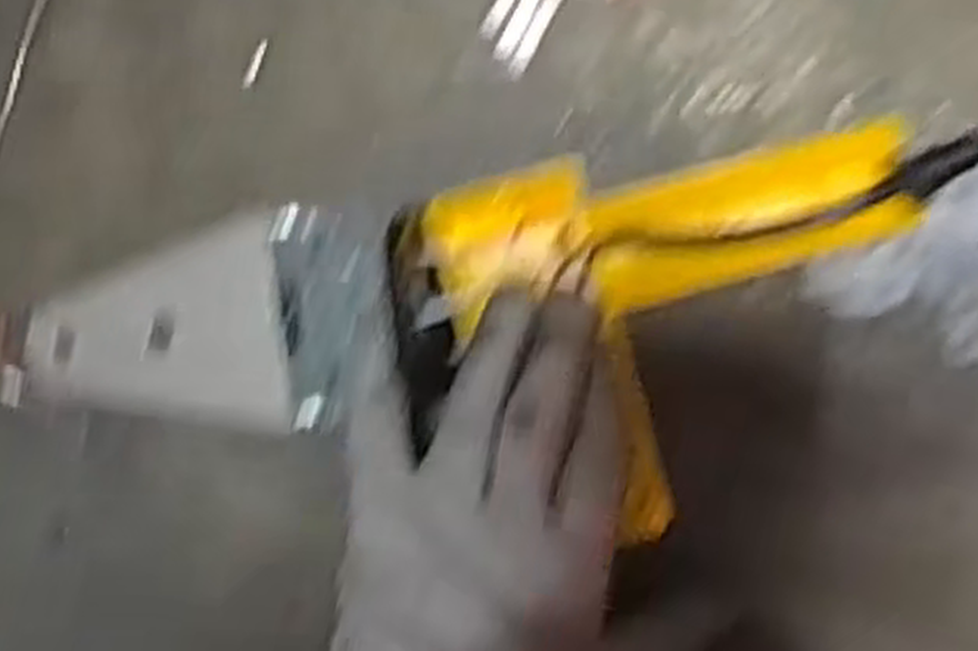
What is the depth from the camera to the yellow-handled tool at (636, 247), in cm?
35.8
